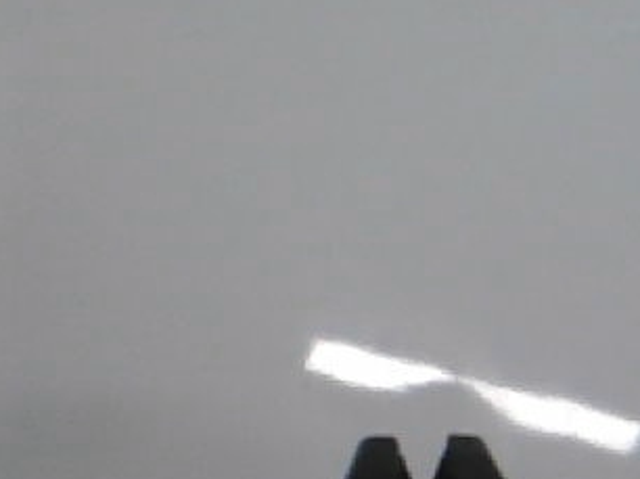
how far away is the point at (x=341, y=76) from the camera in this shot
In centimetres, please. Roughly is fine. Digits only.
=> 31
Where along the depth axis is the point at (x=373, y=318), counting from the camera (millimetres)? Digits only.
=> 297
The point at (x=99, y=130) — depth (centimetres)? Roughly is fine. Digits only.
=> 30
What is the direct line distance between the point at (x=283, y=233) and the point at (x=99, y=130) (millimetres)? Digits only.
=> 59
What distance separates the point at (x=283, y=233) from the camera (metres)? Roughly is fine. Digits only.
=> 0.30
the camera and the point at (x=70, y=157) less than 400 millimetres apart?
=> yes
